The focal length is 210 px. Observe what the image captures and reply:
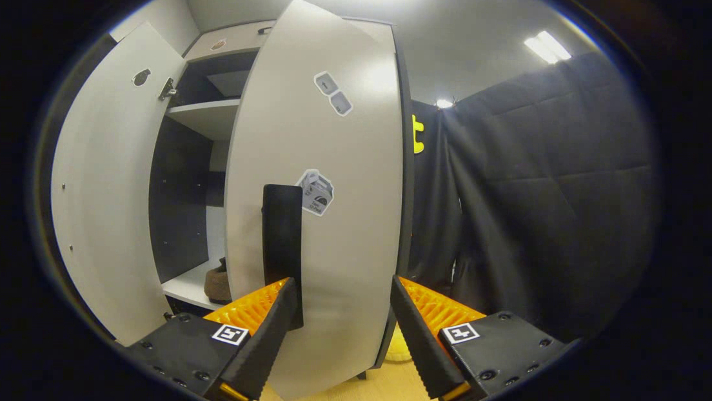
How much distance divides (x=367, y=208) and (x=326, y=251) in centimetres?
8.9

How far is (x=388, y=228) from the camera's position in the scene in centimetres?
30.4

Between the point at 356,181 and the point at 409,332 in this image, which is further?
the point at 356,181

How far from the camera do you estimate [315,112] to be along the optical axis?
25.7 cm

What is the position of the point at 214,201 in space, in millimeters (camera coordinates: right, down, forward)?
(-428, 6, 520)

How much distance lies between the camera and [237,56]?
30.1cm

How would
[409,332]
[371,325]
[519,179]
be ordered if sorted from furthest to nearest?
[519,179], [371,325], [409,332]

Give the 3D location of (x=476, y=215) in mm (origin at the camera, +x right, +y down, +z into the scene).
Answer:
(609, 89, 908)

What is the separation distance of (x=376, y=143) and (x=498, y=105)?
3.103 ft

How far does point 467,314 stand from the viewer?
84mm

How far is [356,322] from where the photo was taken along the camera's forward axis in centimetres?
29.2

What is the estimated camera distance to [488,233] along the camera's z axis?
2.700 ft

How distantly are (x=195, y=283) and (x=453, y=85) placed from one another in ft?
5.633

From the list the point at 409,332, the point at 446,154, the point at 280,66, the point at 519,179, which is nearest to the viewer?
the point at 409,332

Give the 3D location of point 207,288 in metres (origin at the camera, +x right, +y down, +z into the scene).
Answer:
(-0.281, 0.197, 0.288)

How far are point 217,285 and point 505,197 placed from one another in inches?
41.55

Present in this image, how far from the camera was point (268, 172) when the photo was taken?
23.5 cm

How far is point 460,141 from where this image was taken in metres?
1.027

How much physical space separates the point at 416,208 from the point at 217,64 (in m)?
1.120

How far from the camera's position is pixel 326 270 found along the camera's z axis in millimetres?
270

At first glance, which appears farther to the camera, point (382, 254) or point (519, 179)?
point (519, 179)

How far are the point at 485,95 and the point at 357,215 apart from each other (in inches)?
43.77
